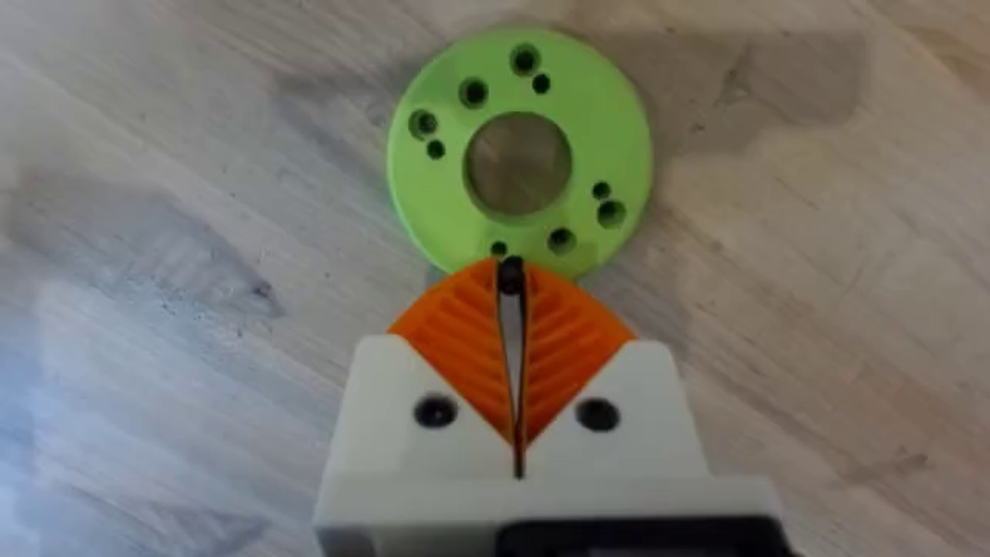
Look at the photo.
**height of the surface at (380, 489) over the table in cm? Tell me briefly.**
Its height is 12.6 centimeters.

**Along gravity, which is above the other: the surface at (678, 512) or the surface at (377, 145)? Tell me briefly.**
It's the surface at (678, 512).

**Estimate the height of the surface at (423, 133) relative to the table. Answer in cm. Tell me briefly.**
Its height is 3.7 centimeters.

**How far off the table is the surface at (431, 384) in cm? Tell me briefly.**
It's 9.5 centimeters up.

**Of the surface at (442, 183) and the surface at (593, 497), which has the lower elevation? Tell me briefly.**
It's the surface at (442, 183).

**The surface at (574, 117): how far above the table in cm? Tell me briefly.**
Its height is 1.8 centimeters.

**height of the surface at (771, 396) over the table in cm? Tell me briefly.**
Its height is 0.0 centimeters.

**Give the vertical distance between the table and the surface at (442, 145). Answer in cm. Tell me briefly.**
It's 3.8 centimeters up.

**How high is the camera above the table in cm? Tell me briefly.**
The camera is at 20.5 centimeters.

